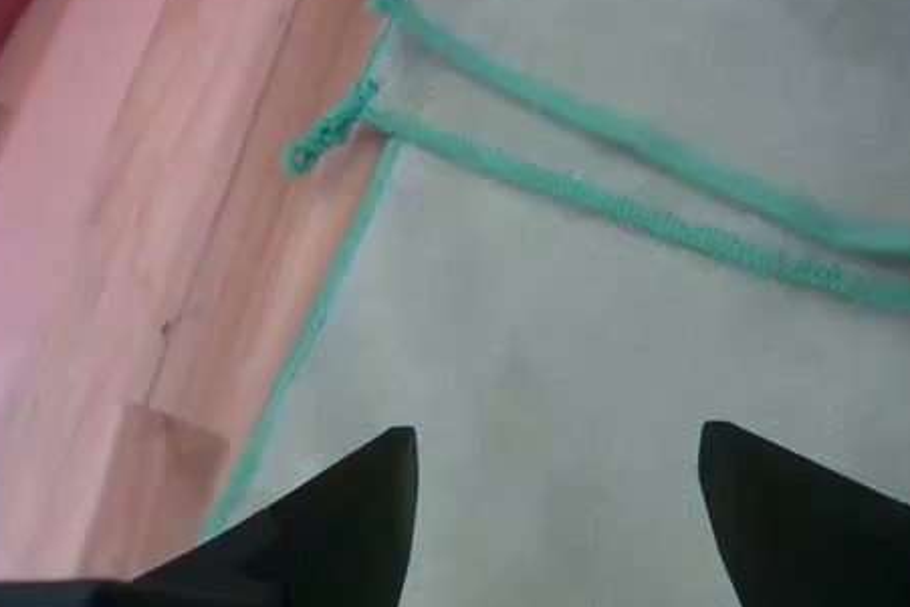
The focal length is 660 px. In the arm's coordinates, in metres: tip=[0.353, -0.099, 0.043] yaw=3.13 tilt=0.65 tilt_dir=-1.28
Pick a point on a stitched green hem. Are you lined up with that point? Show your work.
Stitched green hem: pixel (876, 240)
Spot straight below the gripper: (582, 472)
Error right in the image ≈ 0.069 m
Error up in the image ≈ 0.050 m
Image right, in the arm's axes = (cos(yaw), sin(yaw)) = (cos(3.13), sin(3.13)) = (-1.000, 0.012)
Image up, in the arm's axes = (-sin(yaw), cos(yaw)) = (-0.012, -1.000)
Move = error right × image right + error up × image up = 0.069 × (-1.000, 0.012) + 0.050 × (-0.012, -1.000) = (-0.070, -0.049) m
Target = tip + move = (0.353, -0.099) + (-0.070, -0.049) = (0.283, -0.148) m
Distance to move = √((-0.070)² + (-0.049)²) = 0.085 m
Lined up (within 0.02 m)? 0.085 ≥ 0.02, so no
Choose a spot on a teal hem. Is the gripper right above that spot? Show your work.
Teal hem: pixel (243, 474)
Spot straight below the gripper: (582, 472)
Error right in the image ≈ -0.094 m
Error up in the image ≈ 0.001 m
Image right, in the arm's axes = (cos(yaw), sin(yaw)) = (cos(3.13), sin(3.13)) = (-1.000, 0.012)
Image up, in the arm's axes = (-sin(yaw), cos(yaw)) = (-0.012, -1.000)
Move = error right × image right + error up × image up = -0.094 × (-1.000, 0.012) + 0.001 × (-0.012, -1.000) = (0.094, -0.002) m
Target = tip + move = (0.353, -0.099) + (0.094, -0.002) = (0.447, -0.101) m
Distance to move = √(0.094² + (-0.002)²) = 0.094 m
Lined up (within 0.02 m)? 0.094 ≥ 0.02, so no
